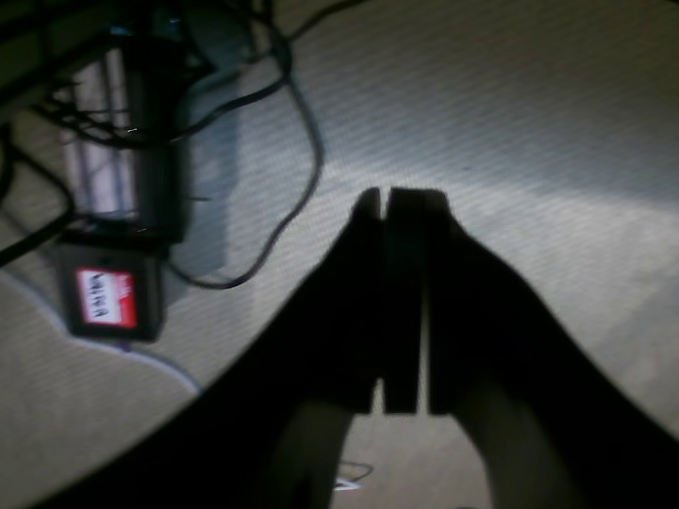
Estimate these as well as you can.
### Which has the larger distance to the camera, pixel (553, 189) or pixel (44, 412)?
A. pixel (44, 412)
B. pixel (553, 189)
A. pixel (44, 412)

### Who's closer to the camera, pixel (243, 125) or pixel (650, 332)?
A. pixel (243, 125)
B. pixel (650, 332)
A. pixel (243, 125)

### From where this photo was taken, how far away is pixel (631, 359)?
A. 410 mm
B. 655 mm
B. 655 mm

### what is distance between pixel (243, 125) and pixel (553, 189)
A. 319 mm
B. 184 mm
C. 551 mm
A. 319 mm

